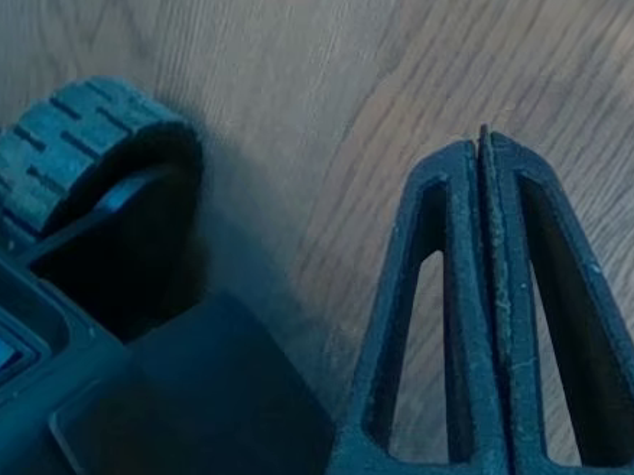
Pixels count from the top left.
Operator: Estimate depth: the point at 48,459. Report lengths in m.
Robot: 0.358 metres
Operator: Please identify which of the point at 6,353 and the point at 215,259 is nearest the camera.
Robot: the point at 6,353
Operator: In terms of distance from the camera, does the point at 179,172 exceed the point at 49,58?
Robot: nope
